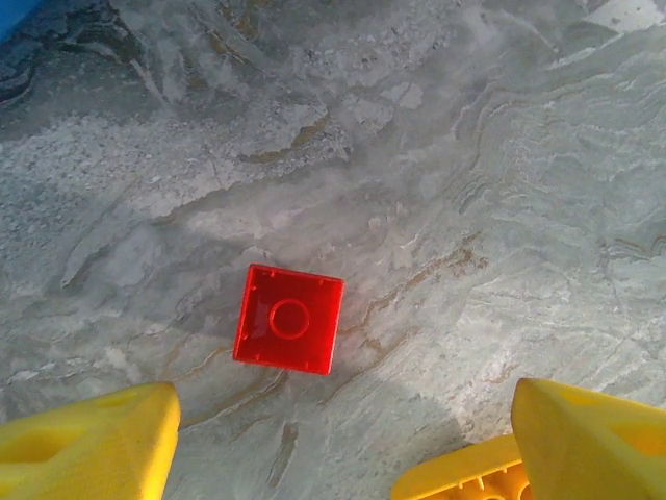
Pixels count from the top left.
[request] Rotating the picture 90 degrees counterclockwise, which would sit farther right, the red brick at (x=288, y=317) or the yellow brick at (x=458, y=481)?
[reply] The yellow brick
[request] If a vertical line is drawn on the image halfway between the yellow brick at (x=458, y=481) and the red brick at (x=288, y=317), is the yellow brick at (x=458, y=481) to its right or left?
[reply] Right
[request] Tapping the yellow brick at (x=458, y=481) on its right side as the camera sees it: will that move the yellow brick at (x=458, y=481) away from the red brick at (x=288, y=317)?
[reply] No
